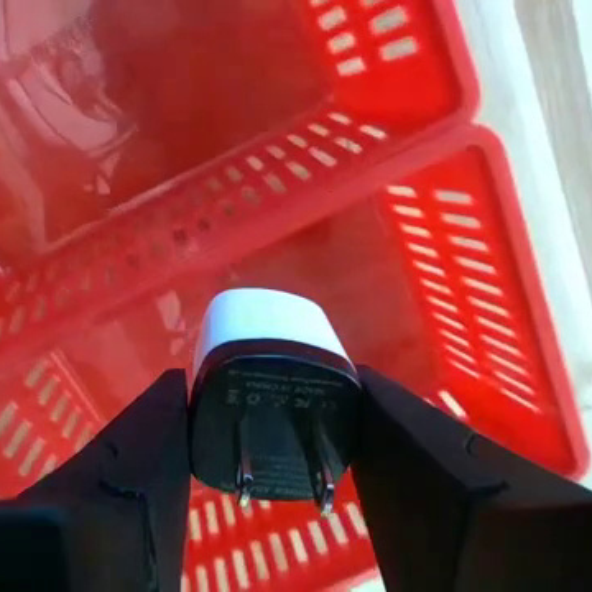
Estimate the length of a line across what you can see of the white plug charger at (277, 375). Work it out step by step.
Real span ~ 3.9 cm
Opposite edges: (263, 500), (287, 294)
Apparent span = sqrt((287 - 263)**2 + (500 - 294)**2) = 207 px
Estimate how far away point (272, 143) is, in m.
0.164
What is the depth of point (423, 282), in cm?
17.6
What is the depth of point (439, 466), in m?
0.066
